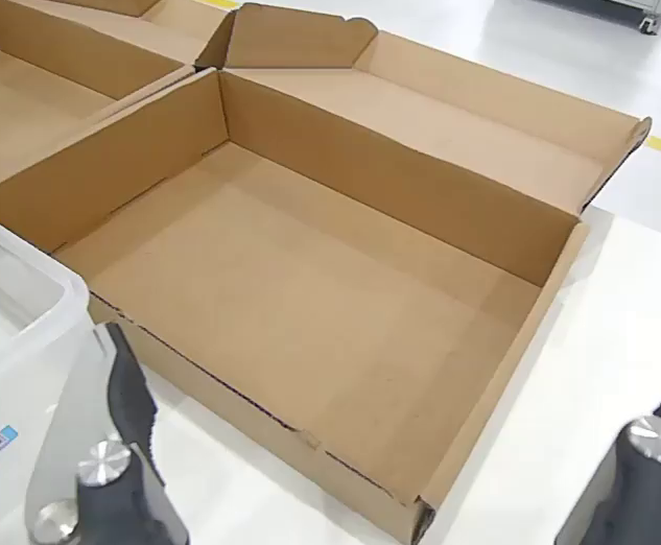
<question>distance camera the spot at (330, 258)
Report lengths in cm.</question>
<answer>37.6 centimeters.</answer>
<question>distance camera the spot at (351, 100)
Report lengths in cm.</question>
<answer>43.7 centimeters.</answer>
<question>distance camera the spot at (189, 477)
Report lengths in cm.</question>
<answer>27.2 centimeters.</answer>
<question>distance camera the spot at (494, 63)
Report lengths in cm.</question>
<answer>200.4 centimeters.</answer>
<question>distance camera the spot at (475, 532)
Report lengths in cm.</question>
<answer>24.7 centimeters.</answer>
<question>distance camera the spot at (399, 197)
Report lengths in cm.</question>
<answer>39.2 centimeters.</answer>
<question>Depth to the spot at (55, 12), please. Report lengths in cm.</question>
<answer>53.0 centimeters.</answer>
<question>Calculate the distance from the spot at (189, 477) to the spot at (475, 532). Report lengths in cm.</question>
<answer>15.3 centimeters.</answer>
